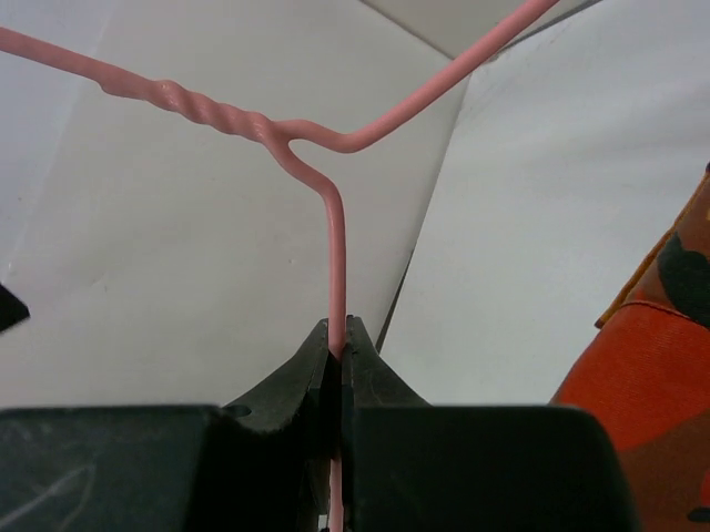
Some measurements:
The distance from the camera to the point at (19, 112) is 58 centimetres.
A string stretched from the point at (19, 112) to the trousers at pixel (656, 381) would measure 74 centimetres.
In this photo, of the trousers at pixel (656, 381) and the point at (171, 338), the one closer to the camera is the trousers at pixel (656, 381).
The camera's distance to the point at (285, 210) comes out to 74 centimetres.
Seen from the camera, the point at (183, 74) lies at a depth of 66 centimetres.
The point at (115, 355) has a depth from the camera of 67 centimetres.
